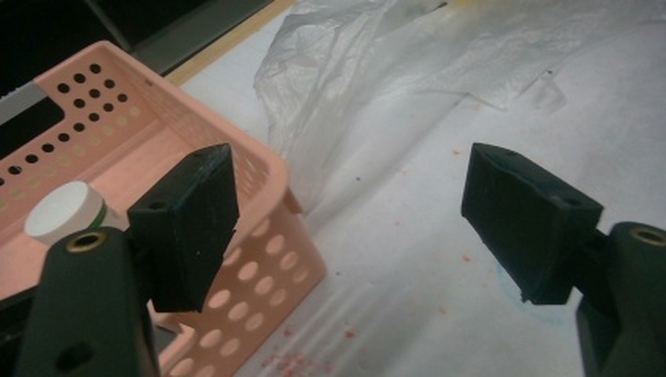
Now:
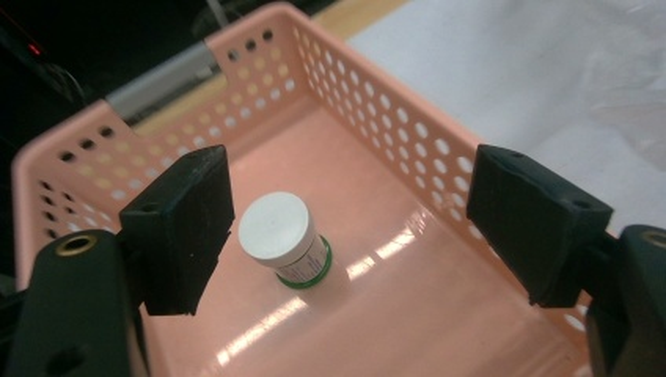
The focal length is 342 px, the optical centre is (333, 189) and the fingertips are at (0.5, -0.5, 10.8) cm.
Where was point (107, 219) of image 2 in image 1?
out of view
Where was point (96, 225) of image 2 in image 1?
out of view
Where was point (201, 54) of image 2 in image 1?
[28, 89]
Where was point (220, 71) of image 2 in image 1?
[55, 103]
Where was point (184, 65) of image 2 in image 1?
[12, 101]
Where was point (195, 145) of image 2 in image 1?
[43, 174]
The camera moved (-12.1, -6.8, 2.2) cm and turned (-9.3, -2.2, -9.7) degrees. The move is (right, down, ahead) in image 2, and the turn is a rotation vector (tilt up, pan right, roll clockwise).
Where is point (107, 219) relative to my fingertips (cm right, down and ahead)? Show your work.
In image 1: out of view, so can't triangulate
Estimated depth ≈ 26.2 cm
Right of the camera ≈ -17.5 cm
Down from the camera ≈ 2.3 cm
From the fingertips = (right, down, depth) - fingertips = (-17.5, 2.3, 26.2) - (0.5, -0.5, 10.8) = (-18.0, 2.8, 15.4) cm
Between the fingers? no
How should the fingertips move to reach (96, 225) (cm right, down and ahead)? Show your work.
In image 1: out of view, so can't triangulate
Estimated depth ≈ 24.4 cm
Right of the camera ≈ -17.1 cm
Down from the camera ≈ 2.6 cm
From the fingertips = (right, down, depth) - fingertips = (-17.1, 2.6, 24.4) - (0.5, -0.5, 10.8) = (-17.6, 3.1, 13.6) cm
Between the fingers? no
